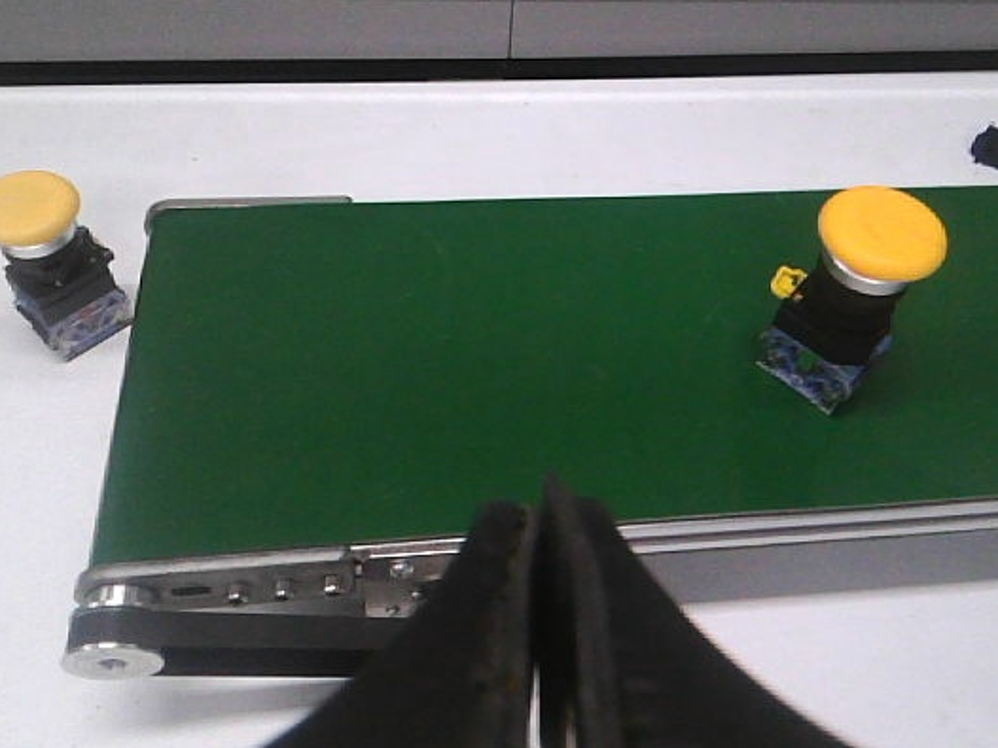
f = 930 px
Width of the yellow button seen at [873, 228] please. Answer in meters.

About 0.037 m, judging by the image.

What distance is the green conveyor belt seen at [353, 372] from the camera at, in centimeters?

Its depth is about 32.6 cm.

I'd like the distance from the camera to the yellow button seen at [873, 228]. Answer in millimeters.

291 mm from the camera.

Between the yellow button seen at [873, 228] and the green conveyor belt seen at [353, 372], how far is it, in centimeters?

Close to 17.9 cm.

